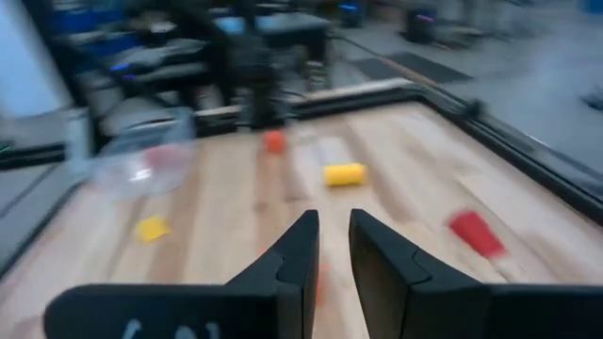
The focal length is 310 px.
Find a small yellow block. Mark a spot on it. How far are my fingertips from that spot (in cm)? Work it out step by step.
Where the fingertips would meet: at (334, 223), depth: about 10.9 cm
Small yellow block: at (152, 229), depth: about 42.4 cm
Forward = object depth - fingertip depth = 42.4 - 10.9 = 31.5 cm
Right of the fingertips: about -22.4 cm
Down from the fingertips: about 6.2 cm
Total distance = sqrt(forward^2 + right^2 + down^2) = sqrt(31.5^2 + (-22.4)^2 + 6.2^2) = 39.1 cm
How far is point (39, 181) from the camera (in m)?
0.62
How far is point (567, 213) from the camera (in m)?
0.38
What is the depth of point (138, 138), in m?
0.65
